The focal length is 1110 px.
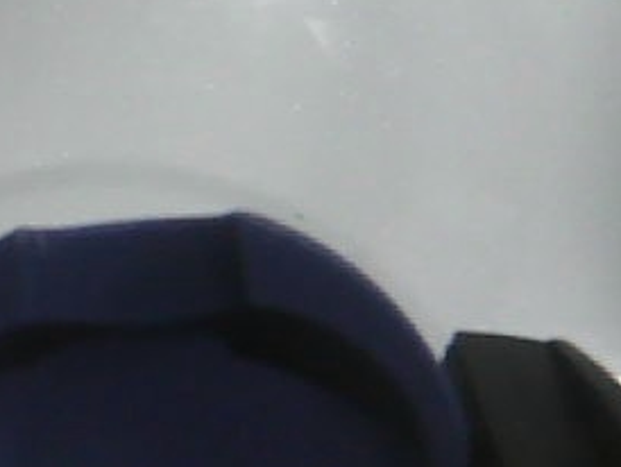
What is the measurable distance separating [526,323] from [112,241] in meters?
0.183

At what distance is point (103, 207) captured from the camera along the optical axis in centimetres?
25.1

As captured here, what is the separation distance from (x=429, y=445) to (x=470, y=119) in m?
0.167

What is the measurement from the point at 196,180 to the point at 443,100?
59 mm

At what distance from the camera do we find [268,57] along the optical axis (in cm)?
25.1

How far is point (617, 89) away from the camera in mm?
261

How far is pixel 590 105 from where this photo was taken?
261mm

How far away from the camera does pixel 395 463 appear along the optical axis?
9.9cm

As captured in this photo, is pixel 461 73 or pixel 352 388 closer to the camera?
pixel 352 388

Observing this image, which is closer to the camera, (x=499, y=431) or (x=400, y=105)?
(x=499, y=431)

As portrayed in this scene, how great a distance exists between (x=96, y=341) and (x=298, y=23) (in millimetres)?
166

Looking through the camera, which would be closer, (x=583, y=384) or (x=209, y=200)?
(x=583, y=384)

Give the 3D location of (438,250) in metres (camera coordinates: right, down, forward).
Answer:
(0.029, 0.004, 0.259)

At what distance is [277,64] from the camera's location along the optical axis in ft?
0.824

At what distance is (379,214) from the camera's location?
257 millimetres

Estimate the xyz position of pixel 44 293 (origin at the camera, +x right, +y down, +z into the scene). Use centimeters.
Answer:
(-2.3, 0.5, 9.3)

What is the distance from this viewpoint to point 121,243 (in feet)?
0.310

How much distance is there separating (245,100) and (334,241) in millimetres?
38

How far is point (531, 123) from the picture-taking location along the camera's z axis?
0.259 metres

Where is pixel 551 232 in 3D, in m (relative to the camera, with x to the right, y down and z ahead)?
(0.054, -0.001, 0.262)

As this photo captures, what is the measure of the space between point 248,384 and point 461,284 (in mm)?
167
